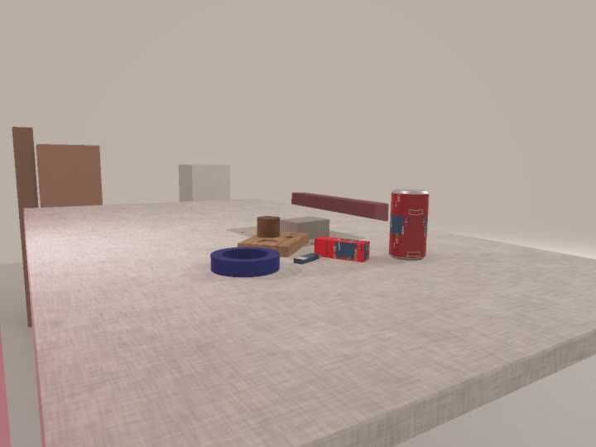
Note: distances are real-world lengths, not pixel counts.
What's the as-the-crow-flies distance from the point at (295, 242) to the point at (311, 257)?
About 8 cm
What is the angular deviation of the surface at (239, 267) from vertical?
About 0 degrees
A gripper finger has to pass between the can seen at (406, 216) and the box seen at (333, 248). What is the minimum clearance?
About 4 cm
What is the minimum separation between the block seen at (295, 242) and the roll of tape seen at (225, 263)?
About 4 cm
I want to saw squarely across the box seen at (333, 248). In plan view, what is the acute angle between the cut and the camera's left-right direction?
About 61 degrees
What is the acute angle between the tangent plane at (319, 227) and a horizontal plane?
About 90 degrees
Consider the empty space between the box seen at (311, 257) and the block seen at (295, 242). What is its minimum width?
About 3 cm
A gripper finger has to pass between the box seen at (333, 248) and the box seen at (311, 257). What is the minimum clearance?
About 1 cm
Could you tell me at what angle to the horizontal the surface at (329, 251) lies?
About 90 degrees
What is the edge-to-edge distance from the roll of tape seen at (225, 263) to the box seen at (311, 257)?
About 3 cm
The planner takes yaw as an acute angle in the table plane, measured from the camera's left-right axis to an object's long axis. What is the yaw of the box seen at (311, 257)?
About 56 degrees
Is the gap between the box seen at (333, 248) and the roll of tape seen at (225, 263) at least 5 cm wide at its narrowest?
Yes
